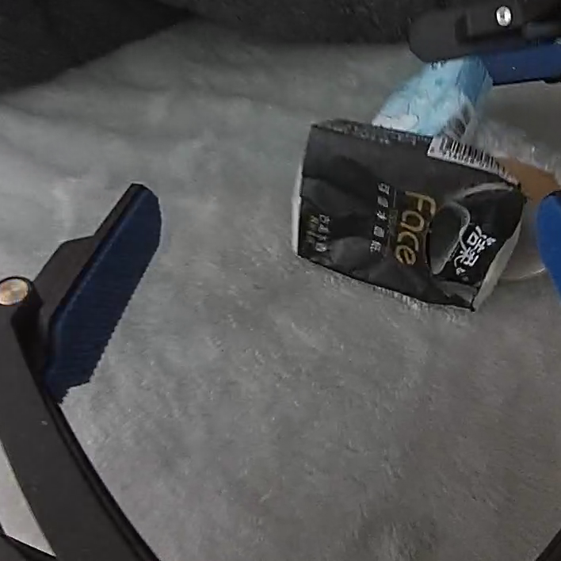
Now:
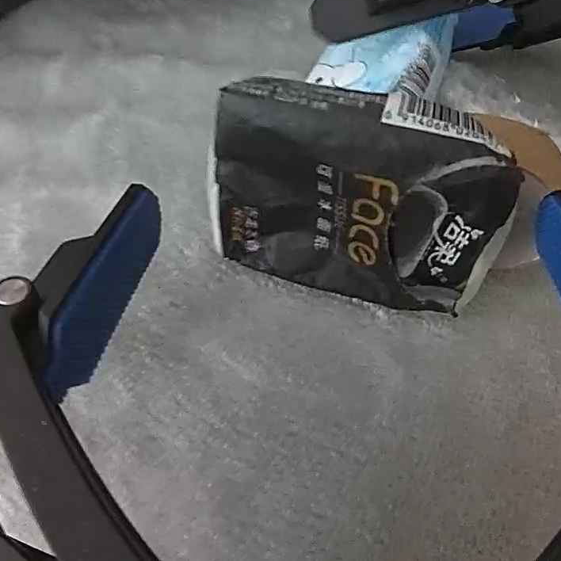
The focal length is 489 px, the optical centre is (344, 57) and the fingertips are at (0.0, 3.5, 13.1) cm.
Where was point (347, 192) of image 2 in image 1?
[398, 205]
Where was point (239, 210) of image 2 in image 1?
[315, 218]
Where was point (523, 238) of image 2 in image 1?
[528, 252]
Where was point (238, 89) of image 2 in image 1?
[325, 127]
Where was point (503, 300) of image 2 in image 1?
[511, 305]
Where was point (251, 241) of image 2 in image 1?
[321, 243]
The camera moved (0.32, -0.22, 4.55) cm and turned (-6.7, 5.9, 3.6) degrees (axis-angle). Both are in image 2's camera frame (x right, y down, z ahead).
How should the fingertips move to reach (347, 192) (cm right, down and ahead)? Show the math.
In image 1: (398, 205)
Lens distortion: small
Corrected for the turn = (398, 205) rotated by (6.7, -5.9, -3.6) degrees = (354, 142)
Parallax in y = 142 − 192 = -50 px
Pixels from centre = 142 − 57 = 85 px
Depth = (focal length × move down − pixels from centre × move ahead) ÷ parallax = (489 × (-0.22) − 85 × 4.55) ÷ (-50) = (-107.58 − 386.75) ÷ (-50) = -494.33 ÷ (-50) = 9.9 cm
Right of the camera = (x − centre x) × depth ÷ focal length = (347 − 344) × 9.9 ÷ 489 = 0.1 cm
Down from the camera = (y − centre y) × depth ÷ focal length = (192 − 57) × 9.9 ÷ 489 = 2.7 cm
Offset = (right, down, depth) − fingertips = (0.1, 2.7, 9.9) − (0.0, 3.5, 13.1) = (0.1, -0.8, -3.2) cm
Between the fingers? maybe
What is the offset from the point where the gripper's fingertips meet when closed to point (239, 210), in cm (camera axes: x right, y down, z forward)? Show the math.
In image 1: (315, 218)
Lens distortion: small
Corrected for the turn = (315, 218) rotated by (6.7, -5.9, -3.6) degrees = (274, 161)
Parallax in y = 161 − 210 = -49 px
Pixels from centre = 161 − 57 = 104 px
Depth = (focal length × move down − pixels from centre × move ahead) ÷ parallax = (489 × (-0.22) − 104 × 4.55) ÷ (-49) = (-107.58 − 473.2) ÷ (-49) = -580.78 ÷ (-49) = 11.9 cm
Right of the camera ≈ -2.7 cm
Down from the camera ≈ 3.9 cm
Offset = (right, down, depth) − fingertips = (-2.7, 3.9, 11.9) − (0.0, 3.5, 13.1) = (-2.7, 0.4, -1.2) cm
Between the fingers? maybe
